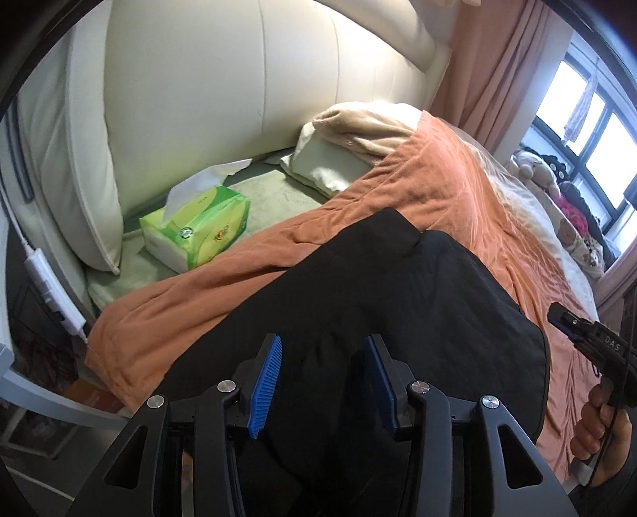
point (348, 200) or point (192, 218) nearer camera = Point (192, 218)
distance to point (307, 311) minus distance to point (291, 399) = 5 cm
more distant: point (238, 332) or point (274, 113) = Point (274, 113)
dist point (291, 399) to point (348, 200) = 33 cm
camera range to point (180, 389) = 11 cm
